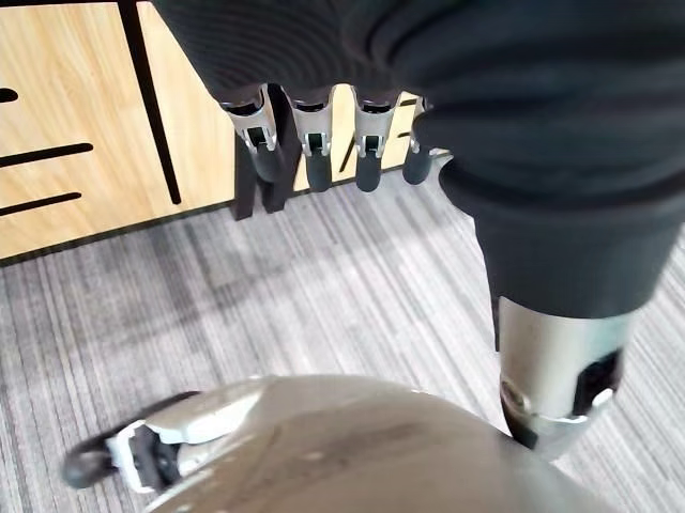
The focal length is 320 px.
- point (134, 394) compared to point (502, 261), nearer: Point (502, 261).
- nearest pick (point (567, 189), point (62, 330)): Point (567, 189).
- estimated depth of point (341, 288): 73.2 centimetres.
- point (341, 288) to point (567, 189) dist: 68.3 centimetres.
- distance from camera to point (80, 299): 59.9 centimetres.
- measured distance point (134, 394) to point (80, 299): 20.7 centimetres.
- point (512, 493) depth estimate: 7.4 centimetres.
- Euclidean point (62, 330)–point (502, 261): 75.8 centimetres.
